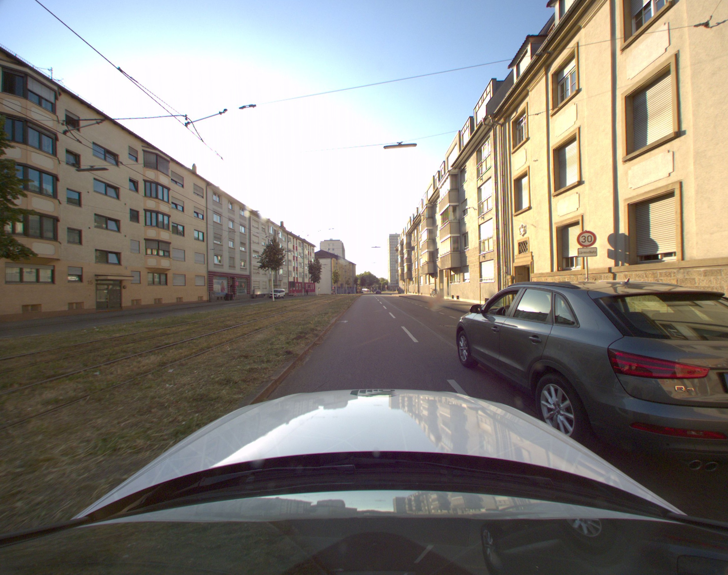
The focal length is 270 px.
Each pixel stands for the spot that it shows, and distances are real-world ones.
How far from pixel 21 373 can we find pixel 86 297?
21.4 meters

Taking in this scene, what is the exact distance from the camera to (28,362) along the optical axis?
5.89m

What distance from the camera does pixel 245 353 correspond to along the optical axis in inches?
225

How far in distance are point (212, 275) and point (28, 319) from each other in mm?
19638

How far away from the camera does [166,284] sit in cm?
2838

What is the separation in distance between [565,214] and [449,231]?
12953mm

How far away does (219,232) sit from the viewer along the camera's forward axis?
3842 cm

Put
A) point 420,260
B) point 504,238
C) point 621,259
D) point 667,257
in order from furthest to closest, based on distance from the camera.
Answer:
point 420,260
point 504,238
point 621,259
point 667,257

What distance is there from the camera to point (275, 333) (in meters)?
8.89

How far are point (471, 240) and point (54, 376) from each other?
22.0 metres

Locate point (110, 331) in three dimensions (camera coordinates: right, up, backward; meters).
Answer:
(-9.87, -1.70, -10.40)

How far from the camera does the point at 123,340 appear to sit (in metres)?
8.50

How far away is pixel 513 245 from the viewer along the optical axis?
51.1 feet

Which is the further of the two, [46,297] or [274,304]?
[274,304]

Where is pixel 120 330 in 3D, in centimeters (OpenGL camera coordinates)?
(-972, -172, -1065)

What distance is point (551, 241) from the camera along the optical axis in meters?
12.3

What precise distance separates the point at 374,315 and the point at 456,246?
13.0 metres

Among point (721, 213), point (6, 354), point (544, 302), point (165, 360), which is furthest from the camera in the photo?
point (6, 354)

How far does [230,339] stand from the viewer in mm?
8082

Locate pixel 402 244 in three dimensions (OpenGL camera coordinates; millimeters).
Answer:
(7691, 9462, -63157)

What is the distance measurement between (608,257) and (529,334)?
9084 millimetres

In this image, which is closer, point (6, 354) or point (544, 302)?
point (544, 302)

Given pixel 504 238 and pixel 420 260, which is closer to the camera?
pixel 504 238
